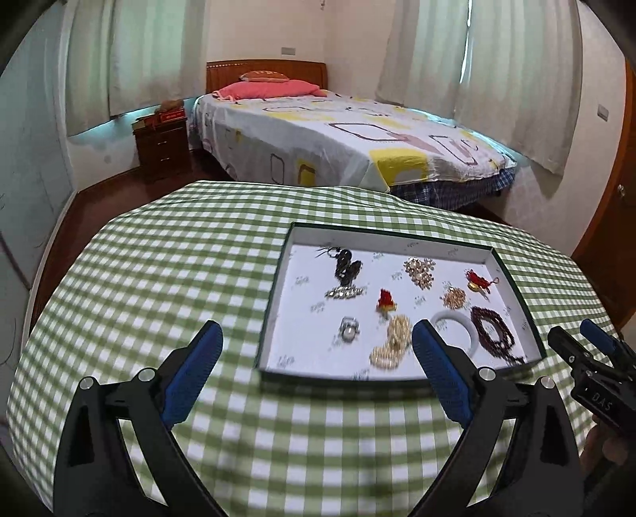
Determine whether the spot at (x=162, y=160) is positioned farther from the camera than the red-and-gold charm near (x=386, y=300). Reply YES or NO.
YES
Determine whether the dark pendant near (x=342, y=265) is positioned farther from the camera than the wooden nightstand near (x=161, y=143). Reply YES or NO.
NO
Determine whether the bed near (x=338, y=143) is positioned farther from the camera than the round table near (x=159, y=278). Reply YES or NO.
YES
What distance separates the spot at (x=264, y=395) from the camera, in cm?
It's about 19.0 cm away.
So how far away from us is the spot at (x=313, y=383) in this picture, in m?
Its depth is about 0.189 m.
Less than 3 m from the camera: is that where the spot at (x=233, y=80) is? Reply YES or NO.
YES
